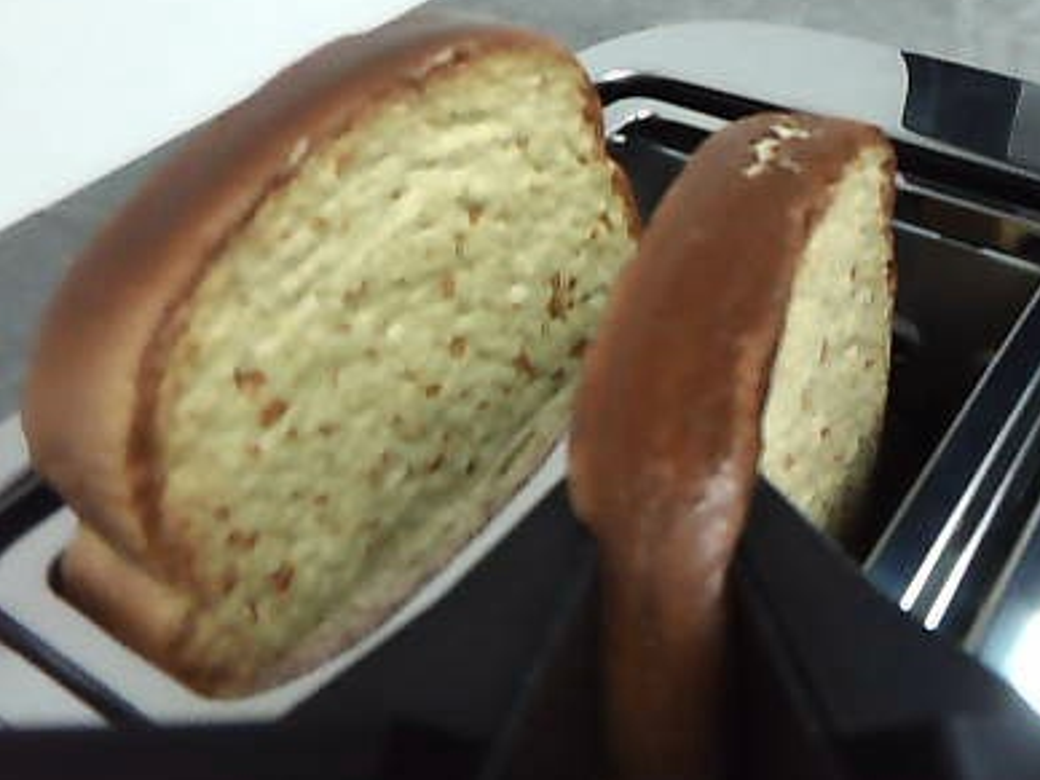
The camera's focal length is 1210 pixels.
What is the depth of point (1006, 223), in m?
0.215
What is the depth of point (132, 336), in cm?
14.3
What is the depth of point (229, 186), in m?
0.154
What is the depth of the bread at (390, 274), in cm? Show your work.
Physical size ≈ 10.4 cm
Endpoints: (76, 600), (583, 76)
Size in pixels = √((583 − 76)² + (600 − 76)²) = 729 px
Depth = focal length × physical size ÷ size in pixels = 1210 × 10.4 ÷ 729 = 17.3 cm
